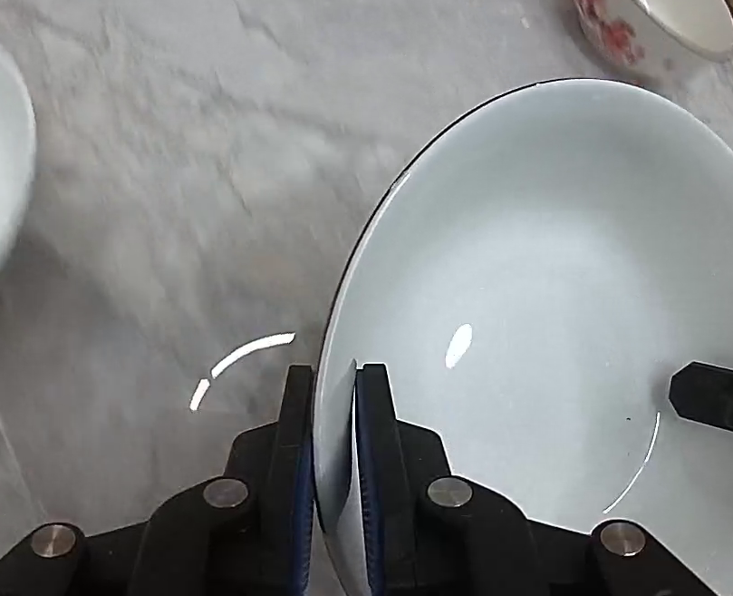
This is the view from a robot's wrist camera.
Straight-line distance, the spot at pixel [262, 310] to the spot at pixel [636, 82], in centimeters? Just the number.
28.8
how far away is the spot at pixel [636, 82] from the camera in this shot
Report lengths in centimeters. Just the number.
32.8
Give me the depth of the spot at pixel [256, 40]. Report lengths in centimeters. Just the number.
26.0
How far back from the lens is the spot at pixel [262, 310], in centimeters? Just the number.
22.6
